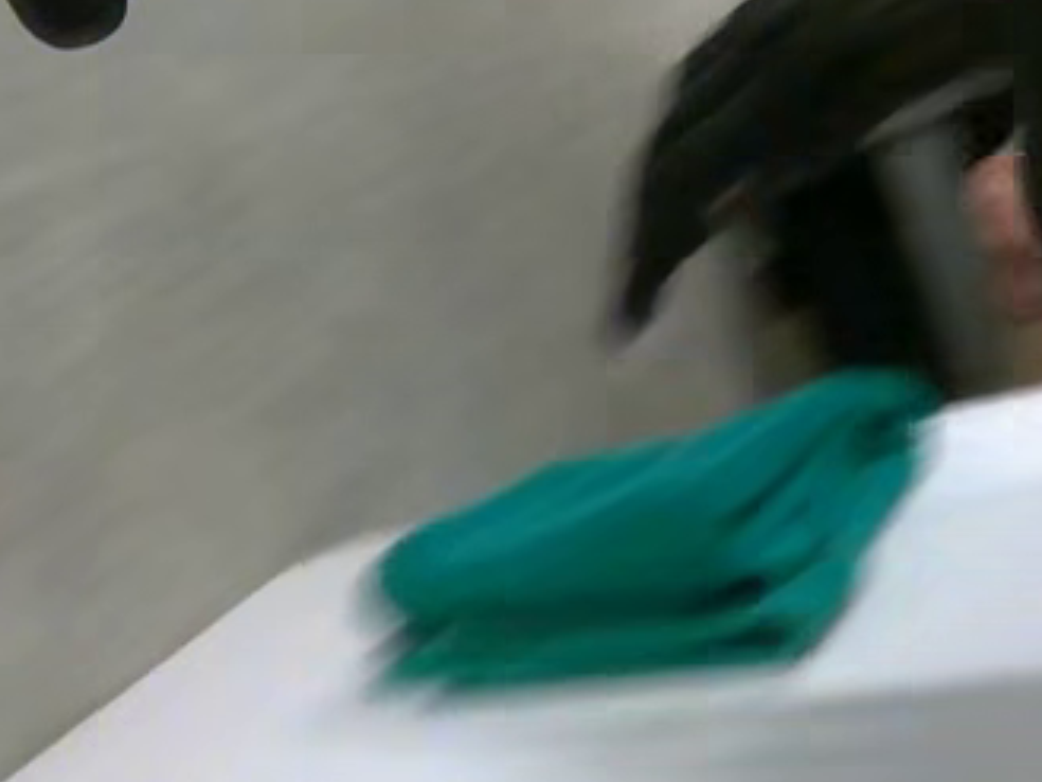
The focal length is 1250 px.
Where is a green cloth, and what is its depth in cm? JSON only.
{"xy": [706, 548], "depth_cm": 46.1}
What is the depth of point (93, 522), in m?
0.743
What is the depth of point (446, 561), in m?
0.551
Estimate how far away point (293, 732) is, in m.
0.561
